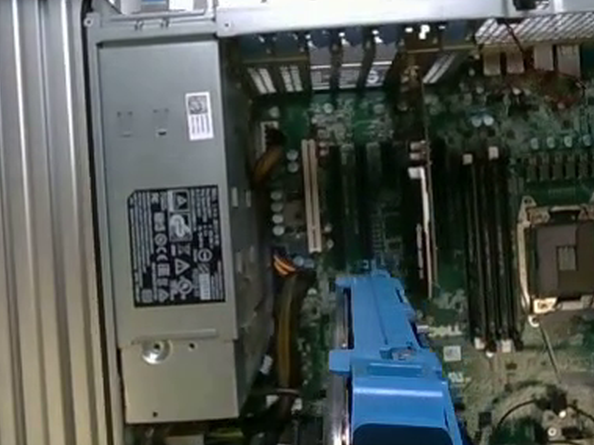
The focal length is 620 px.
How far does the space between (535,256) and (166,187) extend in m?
0.294

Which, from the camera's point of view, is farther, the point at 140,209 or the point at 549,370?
the point at 549,370

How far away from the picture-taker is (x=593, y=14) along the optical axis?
0.348 metres

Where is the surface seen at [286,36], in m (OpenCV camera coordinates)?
(-0.006, -0.103, 0.341)

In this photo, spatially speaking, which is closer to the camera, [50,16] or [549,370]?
[549,370]

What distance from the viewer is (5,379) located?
52.2 cm

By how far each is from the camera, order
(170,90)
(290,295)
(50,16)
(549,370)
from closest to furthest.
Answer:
(170,90), (290,295), (549,370), (50,16)

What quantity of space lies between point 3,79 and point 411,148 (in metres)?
0.343

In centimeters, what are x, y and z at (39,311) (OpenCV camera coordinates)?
(-21.2, 7.3, 52.0)

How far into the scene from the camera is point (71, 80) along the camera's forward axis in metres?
0.515

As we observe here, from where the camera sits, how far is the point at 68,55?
0.514 metres

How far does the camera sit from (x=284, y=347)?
0.408 m

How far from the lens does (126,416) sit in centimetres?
34.6

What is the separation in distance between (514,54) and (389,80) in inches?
3.91

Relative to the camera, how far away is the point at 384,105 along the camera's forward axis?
48.3cm

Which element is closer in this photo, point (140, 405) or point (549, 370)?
point (140, 405)

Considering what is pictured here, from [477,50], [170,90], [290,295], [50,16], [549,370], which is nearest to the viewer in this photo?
[170,90]

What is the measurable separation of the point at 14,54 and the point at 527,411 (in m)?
0.508

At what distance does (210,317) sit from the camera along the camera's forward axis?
342 millimetres

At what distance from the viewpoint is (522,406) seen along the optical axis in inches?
18.94

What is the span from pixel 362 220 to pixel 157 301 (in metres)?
0.196

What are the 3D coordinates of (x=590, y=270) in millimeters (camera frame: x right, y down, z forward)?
(231, 38, 474)

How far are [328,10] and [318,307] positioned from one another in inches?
9.49
